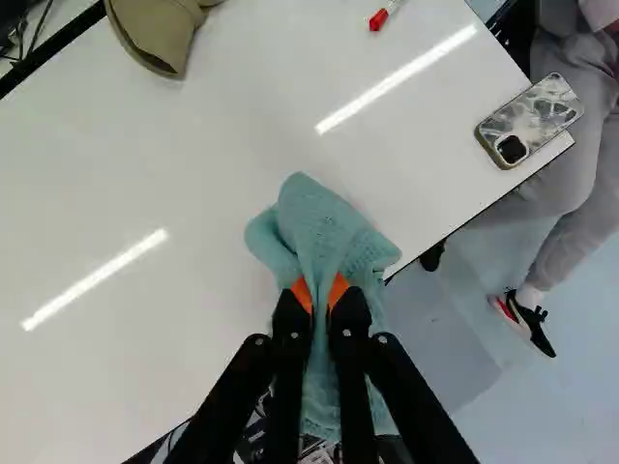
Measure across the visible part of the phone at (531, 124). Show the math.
Real span ≈ 7.9 cm
Endpoints: (513, 99), (545, 143)
Span in pixels = √((545 − 513)² + (143 − 99)²) = 54 px
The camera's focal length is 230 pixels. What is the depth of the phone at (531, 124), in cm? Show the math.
Distance = focal length × real span / span in pixels = 230 × 7.9 / 54 = 33.6 cm
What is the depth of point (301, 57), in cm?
34.2
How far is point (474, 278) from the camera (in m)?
1.071
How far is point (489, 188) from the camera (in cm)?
33.2
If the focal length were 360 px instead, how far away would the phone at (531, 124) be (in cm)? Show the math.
Distance = focal length × real span / span in pixels = 360 × 7.9 / 54 = 52.7 cm
